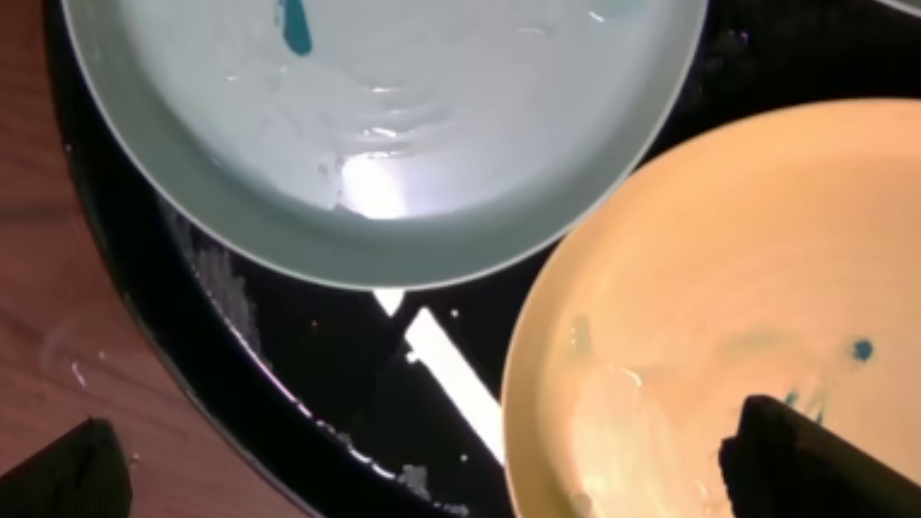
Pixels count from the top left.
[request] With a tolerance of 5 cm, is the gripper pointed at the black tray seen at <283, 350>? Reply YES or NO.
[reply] NO
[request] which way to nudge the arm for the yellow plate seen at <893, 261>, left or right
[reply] right
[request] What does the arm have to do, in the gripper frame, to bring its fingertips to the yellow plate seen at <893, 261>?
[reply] right 12.8 cm, down 3.2 cm, forward 10.8 cm
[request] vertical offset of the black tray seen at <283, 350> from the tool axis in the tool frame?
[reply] down 9.4 cm
